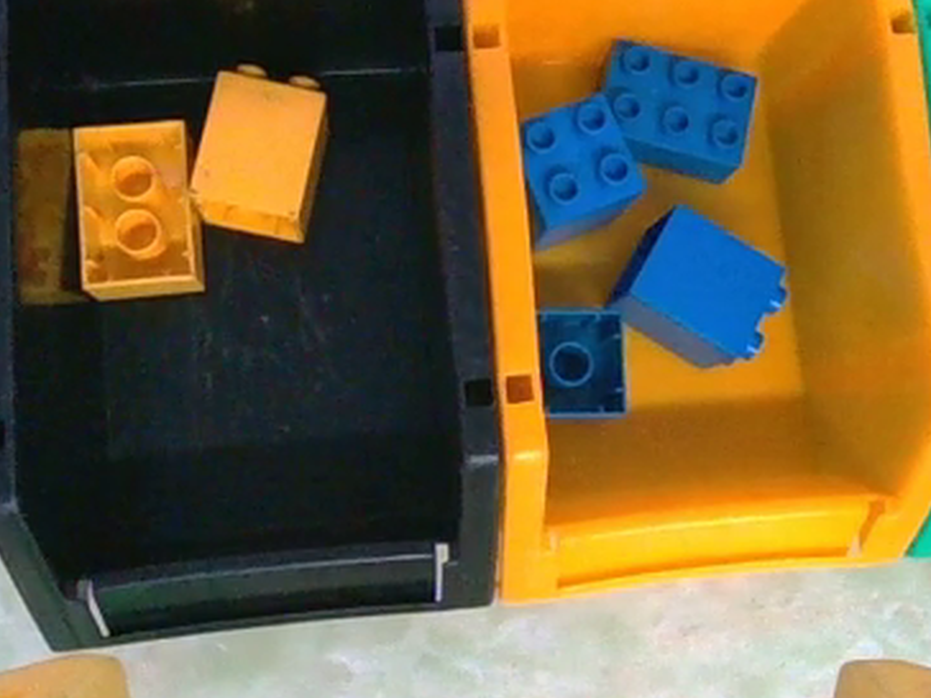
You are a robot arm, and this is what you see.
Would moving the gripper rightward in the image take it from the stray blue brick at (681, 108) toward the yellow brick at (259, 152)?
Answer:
no
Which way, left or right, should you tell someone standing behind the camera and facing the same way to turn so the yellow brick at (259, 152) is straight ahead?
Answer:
left
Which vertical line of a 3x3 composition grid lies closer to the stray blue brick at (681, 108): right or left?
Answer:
right
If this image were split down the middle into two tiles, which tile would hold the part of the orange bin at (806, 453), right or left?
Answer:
right
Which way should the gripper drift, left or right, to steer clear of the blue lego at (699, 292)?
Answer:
left
